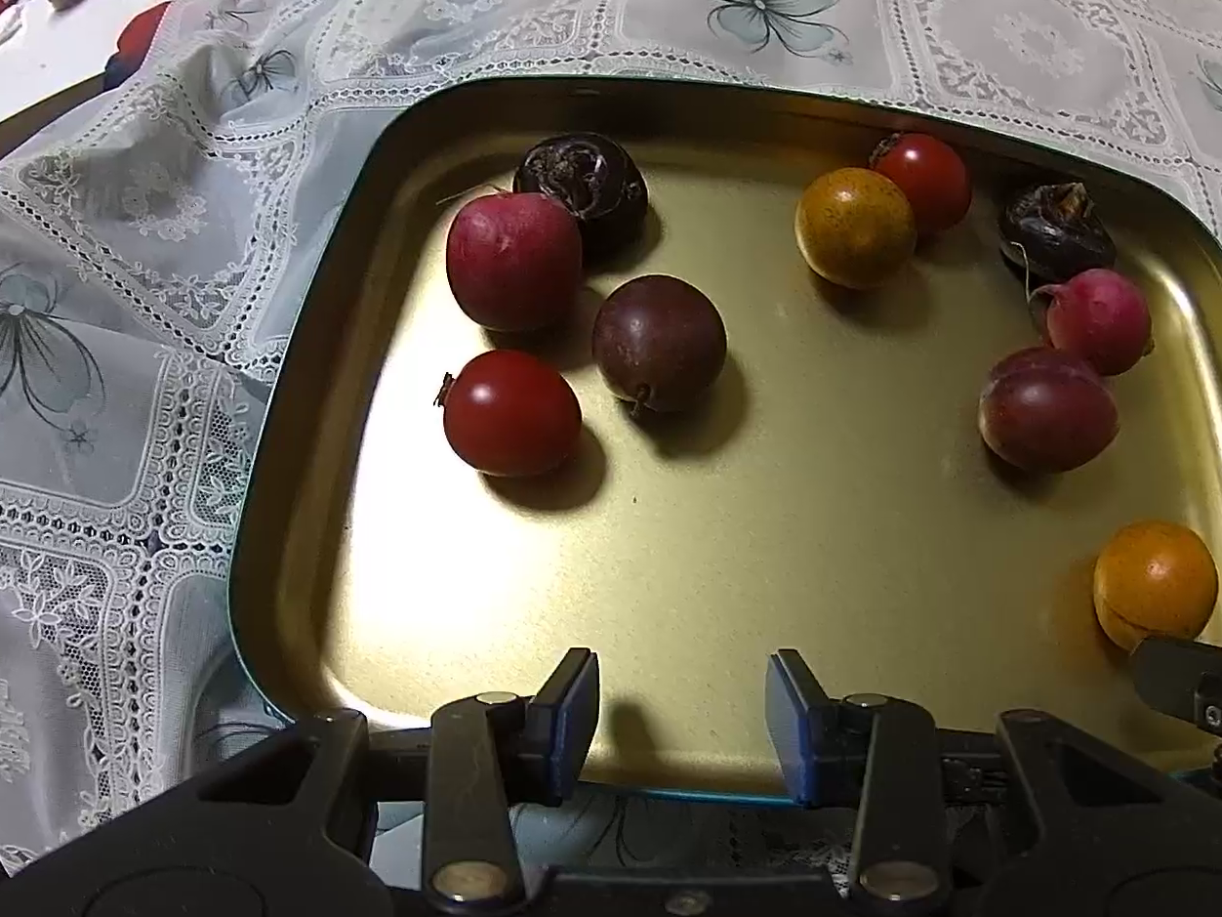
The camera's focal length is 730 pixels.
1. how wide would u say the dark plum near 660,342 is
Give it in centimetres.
3.8 cm
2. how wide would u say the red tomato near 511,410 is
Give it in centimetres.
3.7 cm
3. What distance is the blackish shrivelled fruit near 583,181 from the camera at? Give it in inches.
8.4 in
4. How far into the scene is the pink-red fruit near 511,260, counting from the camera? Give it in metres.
0.187 m
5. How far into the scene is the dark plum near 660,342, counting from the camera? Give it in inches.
7.4 in
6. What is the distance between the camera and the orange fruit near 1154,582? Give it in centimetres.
16.9 cm
